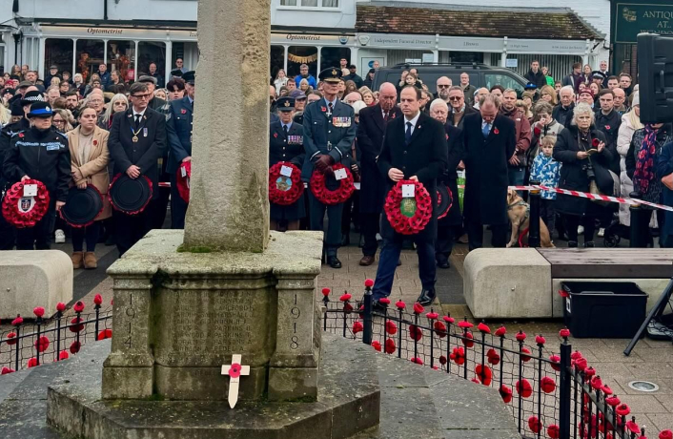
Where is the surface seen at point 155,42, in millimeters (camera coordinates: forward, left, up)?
(34287, 5744, 5623)

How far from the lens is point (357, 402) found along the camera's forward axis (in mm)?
5677

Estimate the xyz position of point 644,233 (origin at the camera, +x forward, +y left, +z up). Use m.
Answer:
(12.70, -3.60, -0.16)

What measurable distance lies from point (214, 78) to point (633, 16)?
34.7 metres

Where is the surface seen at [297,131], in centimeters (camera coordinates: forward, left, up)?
(1299, 46, 106)

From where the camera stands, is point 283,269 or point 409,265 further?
point 409,265

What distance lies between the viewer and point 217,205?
570 cm

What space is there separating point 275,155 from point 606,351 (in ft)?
17.5

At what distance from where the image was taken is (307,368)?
5.57m

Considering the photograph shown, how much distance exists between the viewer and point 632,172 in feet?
44.3

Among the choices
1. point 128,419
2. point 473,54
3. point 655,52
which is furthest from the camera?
point 473,54

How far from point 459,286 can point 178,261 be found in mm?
6368

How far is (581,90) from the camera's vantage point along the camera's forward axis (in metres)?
15.3

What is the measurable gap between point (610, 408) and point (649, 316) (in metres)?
3.41

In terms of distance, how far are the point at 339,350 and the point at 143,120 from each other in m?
6.59

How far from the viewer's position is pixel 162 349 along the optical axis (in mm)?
5562

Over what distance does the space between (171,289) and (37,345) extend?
6.17ft

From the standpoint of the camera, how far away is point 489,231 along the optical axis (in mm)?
15477

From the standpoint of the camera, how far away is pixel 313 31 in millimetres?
33826

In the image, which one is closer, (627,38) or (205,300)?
(205,300)

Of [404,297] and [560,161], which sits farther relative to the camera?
[560,161]

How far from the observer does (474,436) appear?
6.14 meters

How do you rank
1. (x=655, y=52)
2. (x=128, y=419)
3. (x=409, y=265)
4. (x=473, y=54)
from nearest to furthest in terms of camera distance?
(x=128, y=419), (x=655, y=52), (x=409, y=265), (x=473, y=54)
